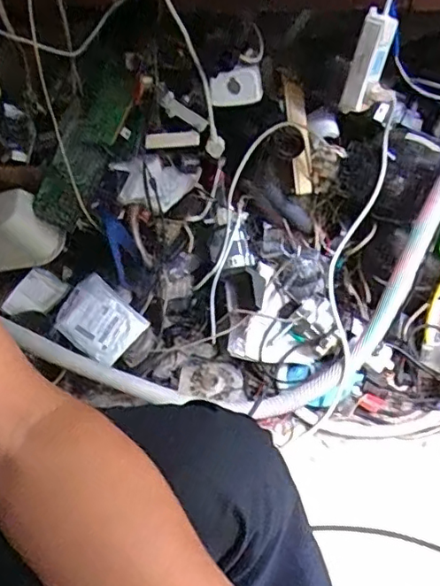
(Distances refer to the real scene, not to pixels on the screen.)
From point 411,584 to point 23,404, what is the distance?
27.92 inches

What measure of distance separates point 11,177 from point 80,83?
0.21 m

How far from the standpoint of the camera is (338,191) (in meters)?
1.08

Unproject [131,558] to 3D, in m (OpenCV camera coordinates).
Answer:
(-0.049, 0.146, 0.311)

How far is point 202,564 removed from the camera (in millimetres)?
318

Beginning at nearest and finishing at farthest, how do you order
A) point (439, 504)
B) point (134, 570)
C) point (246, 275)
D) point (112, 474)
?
point (134, 570) < point (112, 474) < point (439, 504) < point (246, 275)

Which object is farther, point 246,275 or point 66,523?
point 246,275

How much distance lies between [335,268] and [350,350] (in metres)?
0.17

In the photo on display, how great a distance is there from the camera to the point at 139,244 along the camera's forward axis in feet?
3.43

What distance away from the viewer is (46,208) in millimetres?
1010

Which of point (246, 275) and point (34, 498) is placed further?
point (246, 275)

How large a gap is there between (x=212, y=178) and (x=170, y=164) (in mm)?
103

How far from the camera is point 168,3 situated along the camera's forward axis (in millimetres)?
898

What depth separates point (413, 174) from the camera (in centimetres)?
96.9

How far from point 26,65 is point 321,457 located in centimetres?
83.5

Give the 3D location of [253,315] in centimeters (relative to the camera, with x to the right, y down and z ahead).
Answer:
(6.2, 4.2, 105.3)

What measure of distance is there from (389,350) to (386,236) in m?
0.21

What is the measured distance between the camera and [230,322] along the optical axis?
108.1cm

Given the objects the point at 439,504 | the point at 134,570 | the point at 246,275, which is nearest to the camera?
the point at 134,570

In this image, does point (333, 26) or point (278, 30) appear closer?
point (333, 26)

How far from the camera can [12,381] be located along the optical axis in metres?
0.34

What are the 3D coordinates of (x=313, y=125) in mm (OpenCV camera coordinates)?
(171, -306, 1042)

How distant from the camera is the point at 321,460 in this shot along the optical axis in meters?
0.97
